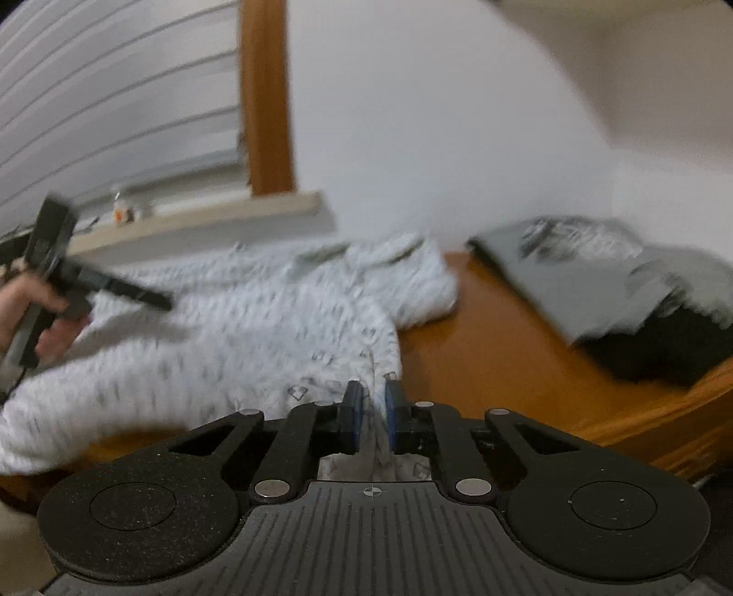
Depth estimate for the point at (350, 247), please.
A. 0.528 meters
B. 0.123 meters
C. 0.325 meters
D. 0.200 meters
A. 0.528 meters
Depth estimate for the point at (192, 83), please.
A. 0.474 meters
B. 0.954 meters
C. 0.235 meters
A. 0.474 meters
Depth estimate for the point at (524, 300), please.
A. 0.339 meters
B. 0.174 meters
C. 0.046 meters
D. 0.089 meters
A. 0.339 meters
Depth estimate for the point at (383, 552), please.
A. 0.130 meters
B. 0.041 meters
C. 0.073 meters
B. 0.041 meters
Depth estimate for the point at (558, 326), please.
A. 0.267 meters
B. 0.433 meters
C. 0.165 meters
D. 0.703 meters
A. 0.267 meters
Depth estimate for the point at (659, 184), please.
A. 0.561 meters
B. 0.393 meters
B. 0.393 meters
